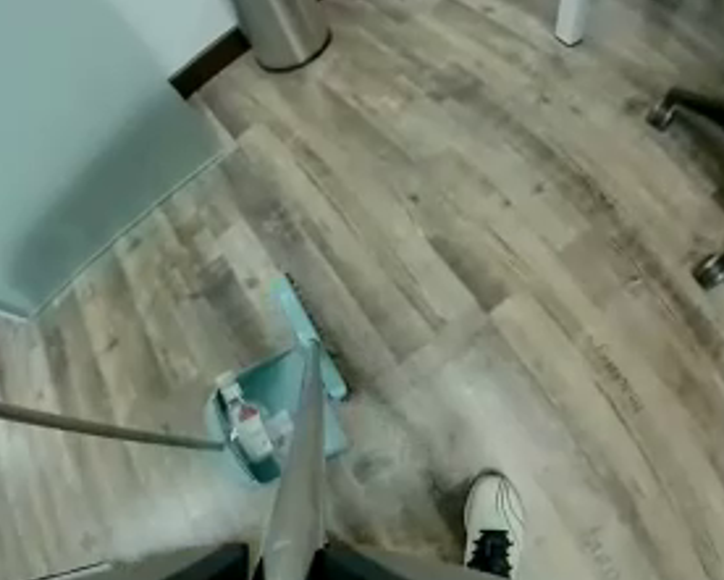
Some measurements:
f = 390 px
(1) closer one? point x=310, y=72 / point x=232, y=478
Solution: point x=232, y=478
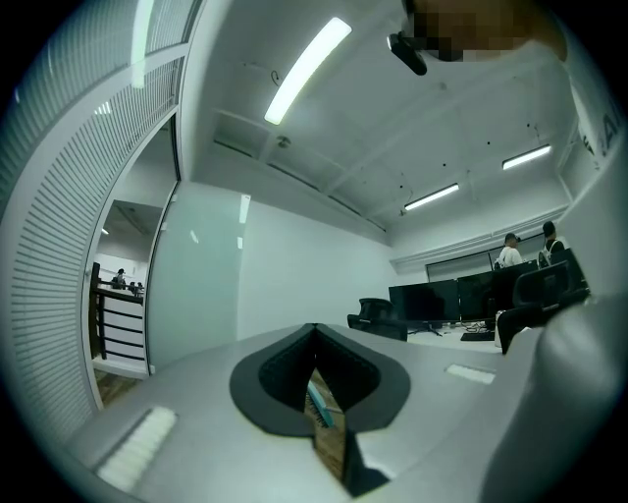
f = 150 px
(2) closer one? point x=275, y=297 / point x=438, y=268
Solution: point x=275, y=297
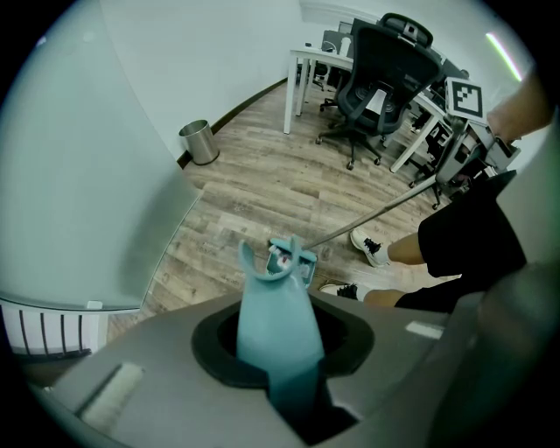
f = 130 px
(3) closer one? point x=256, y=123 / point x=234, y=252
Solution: point x=234, y=252
